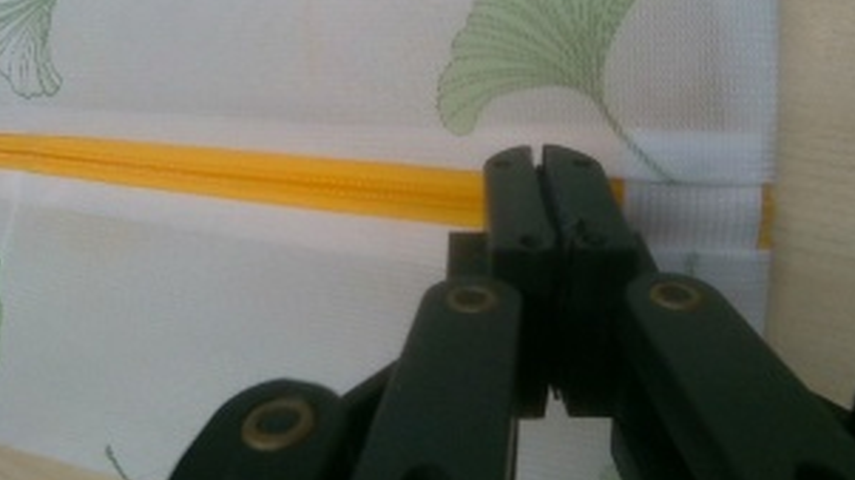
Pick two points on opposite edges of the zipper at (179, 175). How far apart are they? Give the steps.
True size ≈ 1.2 cm
Opposite edges: (178, 192), (183, 147)
Apparent size = √((183 − 178)² + (192 − 147)²) = 45 px
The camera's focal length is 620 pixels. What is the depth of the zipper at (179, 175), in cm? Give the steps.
Distance = focal length × true size ÷ apparent size = 620 × 1.2 ÷ 45 = 16.5 cm
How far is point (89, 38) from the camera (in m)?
0.190
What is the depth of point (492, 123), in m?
0.124
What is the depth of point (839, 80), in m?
0.116
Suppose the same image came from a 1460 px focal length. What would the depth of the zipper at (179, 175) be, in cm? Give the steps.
Distance = focal length × true size ÷ apparent size = 1460 × 1.2 ÷ 45 = 38.9 cm
